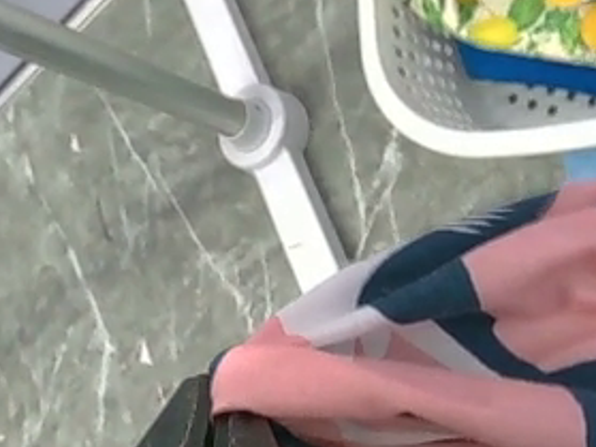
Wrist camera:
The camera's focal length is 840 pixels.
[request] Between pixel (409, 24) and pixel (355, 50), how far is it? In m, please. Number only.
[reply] 0.092
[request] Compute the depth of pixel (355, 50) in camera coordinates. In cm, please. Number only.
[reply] 55.8
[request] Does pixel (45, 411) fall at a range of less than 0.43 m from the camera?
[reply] Nope
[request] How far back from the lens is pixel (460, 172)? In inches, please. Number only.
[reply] 19.8
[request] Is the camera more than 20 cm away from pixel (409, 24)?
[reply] Yep
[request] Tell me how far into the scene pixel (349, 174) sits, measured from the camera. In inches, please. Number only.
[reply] 21.4
